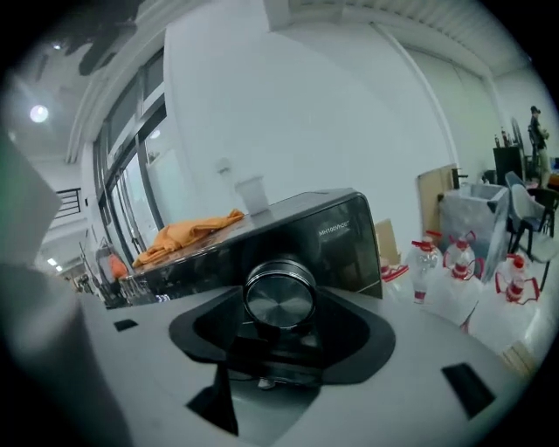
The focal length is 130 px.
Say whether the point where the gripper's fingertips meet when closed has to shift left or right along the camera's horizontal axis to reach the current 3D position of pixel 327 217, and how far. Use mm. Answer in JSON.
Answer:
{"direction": "right", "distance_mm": 48}

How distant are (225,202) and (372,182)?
3.406 ft

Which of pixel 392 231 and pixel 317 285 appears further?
pixel 392 231

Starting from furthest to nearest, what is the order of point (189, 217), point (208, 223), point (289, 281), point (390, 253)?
point (189, 217) → point (390, 253) → point (208, 223) → point (289, 281)

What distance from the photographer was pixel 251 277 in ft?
0.386

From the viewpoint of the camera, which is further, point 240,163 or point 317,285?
point 240,163

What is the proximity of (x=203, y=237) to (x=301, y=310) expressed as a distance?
0.892 ft

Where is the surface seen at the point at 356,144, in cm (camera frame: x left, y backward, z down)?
(-50.8, -70.9, -50.7)

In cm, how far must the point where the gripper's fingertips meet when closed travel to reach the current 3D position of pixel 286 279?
1.4

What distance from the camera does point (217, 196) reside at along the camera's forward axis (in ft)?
3.046

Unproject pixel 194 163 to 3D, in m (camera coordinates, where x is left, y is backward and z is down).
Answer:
(0.661, -0.887, -0.464)

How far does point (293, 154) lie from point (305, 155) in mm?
73

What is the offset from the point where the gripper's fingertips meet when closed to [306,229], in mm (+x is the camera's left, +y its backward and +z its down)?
(-31, -4, -47)

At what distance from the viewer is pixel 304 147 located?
76.5cm

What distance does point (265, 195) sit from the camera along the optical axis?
33.9 centimetres

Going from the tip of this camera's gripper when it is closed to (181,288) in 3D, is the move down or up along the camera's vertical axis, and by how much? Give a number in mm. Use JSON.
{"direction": "down", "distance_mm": 29}

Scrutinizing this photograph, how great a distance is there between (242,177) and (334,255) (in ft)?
2.896

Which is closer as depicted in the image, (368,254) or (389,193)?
(368,254)

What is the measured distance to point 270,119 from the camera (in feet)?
2.441

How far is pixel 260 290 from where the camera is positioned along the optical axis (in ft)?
0.368

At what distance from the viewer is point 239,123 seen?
775 millimetres

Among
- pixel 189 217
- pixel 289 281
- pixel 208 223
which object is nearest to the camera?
pixel 289 281

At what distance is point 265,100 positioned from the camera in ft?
2.336

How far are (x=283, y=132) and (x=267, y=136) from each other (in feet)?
0.350

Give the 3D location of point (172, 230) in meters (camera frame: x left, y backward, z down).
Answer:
(0.265, -0.279, 0.019)

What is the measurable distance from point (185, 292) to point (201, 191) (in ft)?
3.268

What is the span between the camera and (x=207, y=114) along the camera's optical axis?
0.780 m
